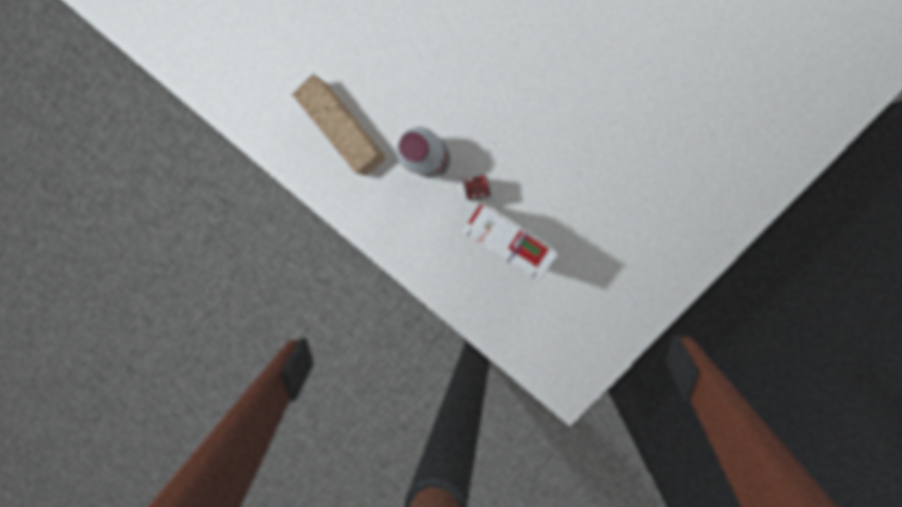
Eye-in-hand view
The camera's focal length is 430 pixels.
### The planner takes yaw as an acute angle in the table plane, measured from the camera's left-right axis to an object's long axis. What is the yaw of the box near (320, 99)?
roughly 51°

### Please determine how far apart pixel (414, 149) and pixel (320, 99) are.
roughly 152 mm

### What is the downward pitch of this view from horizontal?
roughly 80°

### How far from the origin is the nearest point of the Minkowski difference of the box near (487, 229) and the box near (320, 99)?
roughly 138 mm

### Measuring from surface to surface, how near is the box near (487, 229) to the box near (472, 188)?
roughly 9 mm

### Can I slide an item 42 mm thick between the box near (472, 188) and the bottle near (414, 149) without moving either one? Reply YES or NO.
NO

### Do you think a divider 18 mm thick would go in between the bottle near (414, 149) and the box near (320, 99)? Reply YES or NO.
YES

